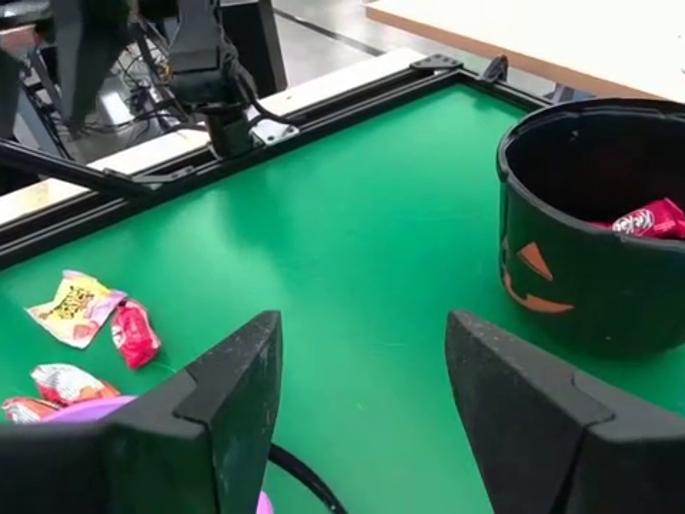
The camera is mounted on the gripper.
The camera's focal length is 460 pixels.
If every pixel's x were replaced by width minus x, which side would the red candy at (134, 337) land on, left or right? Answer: Right.
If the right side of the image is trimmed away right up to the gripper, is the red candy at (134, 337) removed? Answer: No.
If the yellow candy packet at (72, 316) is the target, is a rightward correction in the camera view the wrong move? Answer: Yes.
